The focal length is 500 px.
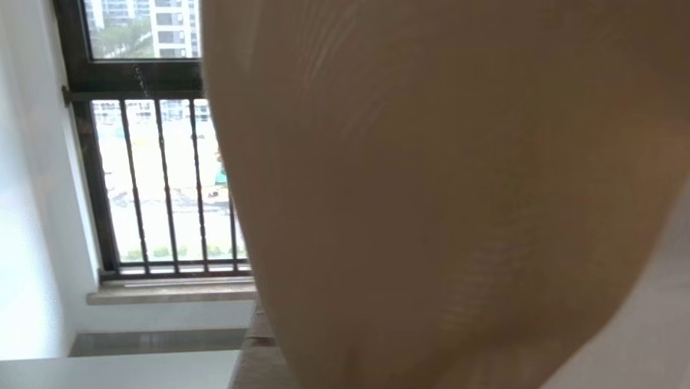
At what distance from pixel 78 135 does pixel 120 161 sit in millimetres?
155

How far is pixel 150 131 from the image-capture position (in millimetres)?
1651

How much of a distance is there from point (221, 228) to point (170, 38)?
2.189ft

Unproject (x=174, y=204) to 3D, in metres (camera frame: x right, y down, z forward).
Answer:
(-0.604, 0.038, 1.747)

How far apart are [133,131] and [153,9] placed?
389 mm

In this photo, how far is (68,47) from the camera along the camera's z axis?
151.9cm

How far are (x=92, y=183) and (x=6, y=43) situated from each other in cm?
50.4

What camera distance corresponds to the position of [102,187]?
66.15 inches

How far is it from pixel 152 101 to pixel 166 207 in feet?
1.22

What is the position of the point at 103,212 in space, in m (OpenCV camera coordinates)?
(-0.854, 0.066, 1.713)

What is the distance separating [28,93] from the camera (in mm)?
1440

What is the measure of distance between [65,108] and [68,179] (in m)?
0.23

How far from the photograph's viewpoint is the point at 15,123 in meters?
1.38

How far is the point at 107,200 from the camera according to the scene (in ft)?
5.57

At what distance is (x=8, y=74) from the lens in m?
1.36

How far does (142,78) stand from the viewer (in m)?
1.60

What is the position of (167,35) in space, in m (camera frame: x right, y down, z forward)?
(-0.558, -0.499, 1.578)

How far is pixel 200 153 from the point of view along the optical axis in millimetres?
1706
